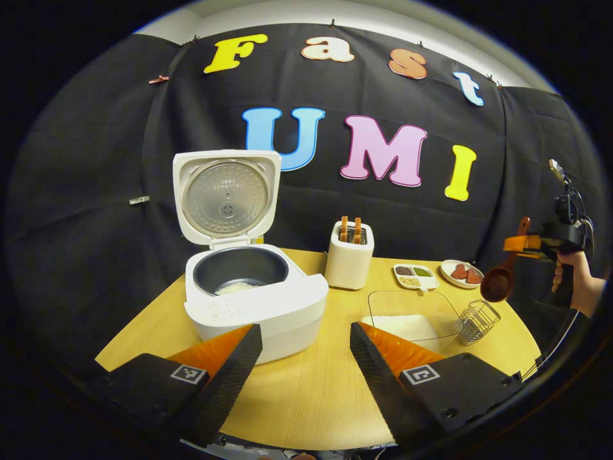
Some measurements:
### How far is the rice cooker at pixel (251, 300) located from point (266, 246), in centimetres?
about 25.0 centimetres

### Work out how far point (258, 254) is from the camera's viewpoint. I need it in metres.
about 0.485 metres

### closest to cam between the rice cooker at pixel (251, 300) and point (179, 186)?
the rice cooker at pixel (251, 300)

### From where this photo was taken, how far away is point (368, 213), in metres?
about 0.778 metres

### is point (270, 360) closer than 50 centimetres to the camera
yes

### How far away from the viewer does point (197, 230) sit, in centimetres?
about 43.6 centimetres

